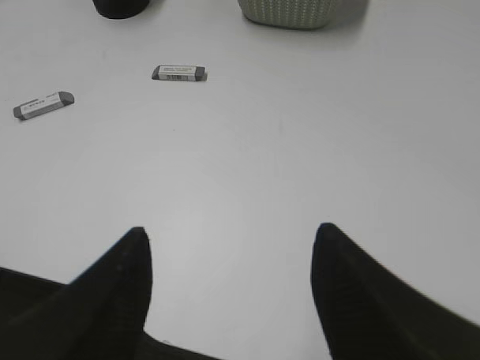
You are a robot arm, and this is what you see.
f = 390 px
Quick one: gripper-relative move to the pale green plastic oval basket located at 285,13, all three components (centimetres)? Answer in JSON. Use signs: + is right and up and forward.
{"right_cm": 7.1, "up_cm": 5.6, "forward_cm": 40.9}
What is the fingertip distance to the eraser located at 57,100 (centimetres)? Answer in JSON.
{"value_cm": 39.6}
